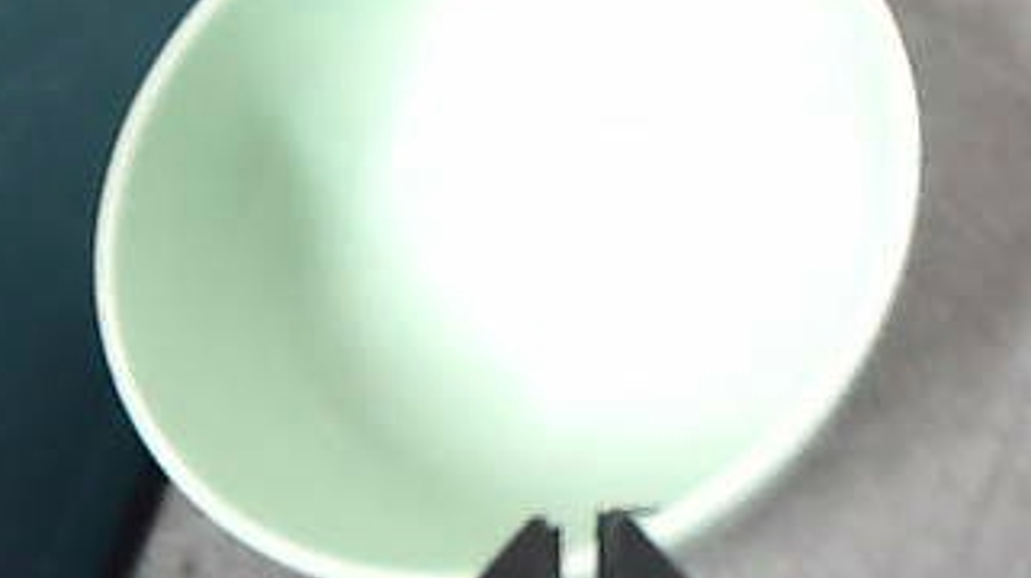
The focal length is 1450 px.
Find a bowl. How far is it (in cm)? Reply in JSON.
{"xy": [505, 210], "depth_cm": 29.7}
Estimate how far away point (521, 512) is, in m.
0.253
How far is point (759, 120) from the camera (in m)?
0.277
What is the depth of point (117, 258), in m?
0.245
